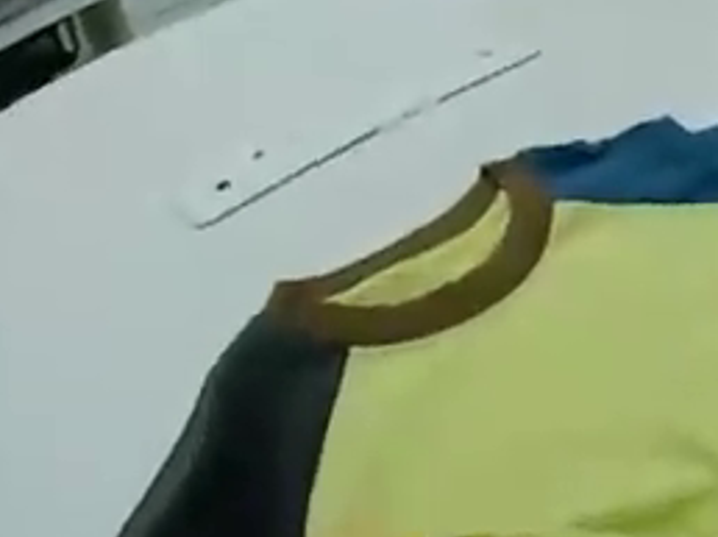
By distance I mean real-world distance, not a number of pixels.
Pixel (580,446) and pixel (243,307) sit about 15.7 centimeters from each other.
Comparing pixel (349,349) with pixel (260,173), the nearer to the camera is pixel (349,349).
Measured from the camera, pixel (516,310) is 21.7 centimeters away.
